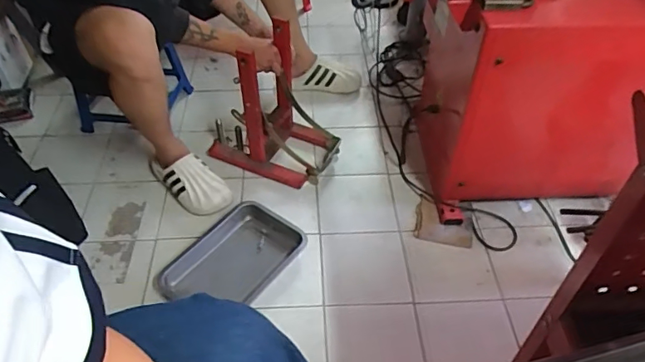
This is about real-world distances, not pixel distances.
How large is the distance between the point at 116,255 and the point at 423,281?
27.16 inches

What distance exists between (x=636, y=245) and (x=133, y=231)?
99.9 centimetres

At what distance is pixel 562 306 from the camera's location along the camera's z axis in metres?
0.623

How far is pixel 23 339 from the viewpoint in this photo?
0.311 metres

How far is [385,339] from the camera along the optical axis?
104.0cm

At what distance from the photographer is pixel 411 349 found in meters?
1.031

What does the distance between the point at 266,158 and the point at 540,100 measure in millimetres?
668

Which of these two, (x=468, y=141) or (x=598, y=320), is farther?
(x=468, y=141)

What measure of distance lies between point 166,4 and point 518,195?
92.5cm

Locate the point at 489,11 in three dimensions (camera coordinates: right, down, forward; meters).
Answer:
(0.306, -0.312, 0.919)

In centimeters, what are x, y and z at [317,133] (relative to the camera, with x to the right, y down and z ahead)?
(-1.5, -12.9, 135.6)

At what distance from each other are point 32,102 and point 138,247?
54.7 cm

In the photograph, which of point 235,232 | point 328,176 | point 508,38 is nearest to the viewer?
point 508,38

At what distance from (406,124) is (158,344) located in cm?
109.7

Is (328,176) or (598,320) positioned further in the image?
(328,176)

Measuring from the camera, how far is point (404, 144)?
4.570 feet

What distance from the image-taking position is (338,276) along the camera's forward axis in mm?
1130

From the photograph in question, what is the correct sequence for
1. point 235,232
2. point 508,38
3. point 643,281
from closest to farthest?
point 643,281, point 508,38, point 235,232

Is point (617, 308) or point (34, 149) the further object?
point (34, 149)

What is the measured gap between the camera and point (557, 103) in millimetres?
1119

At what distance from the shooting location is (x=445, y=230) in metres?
1.214

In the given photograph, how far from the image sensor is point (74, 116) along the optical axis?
1.323 meters

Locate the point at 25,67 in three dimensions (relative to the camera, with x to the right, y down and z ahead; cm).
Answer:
(-81.8, -31.2, 138.0)
